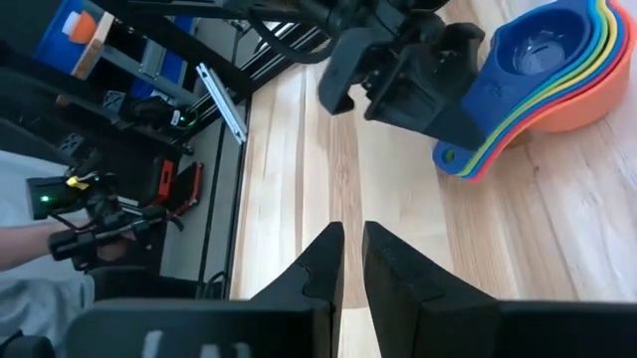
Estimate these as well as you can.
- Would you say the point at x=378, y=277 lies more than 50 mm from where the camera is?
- Yes.
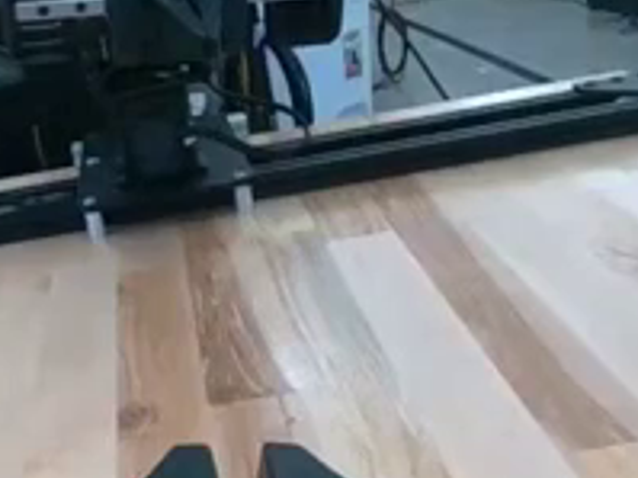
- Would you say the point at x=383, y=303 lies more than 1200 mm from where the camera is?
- No.
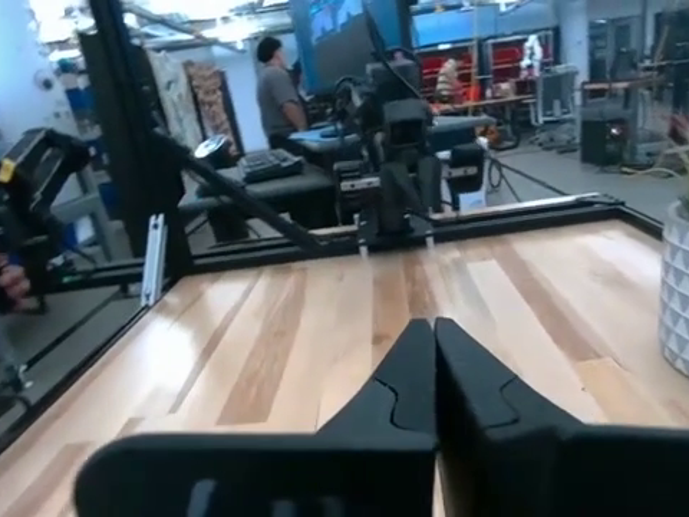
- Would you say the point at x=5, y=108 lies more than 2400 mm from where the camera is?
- Yes.
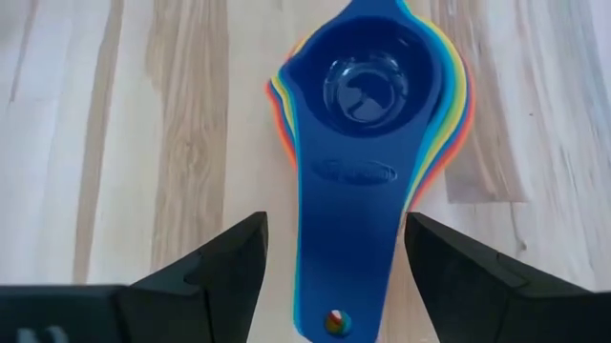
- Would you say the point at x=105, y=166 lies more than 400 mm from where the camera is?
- No.
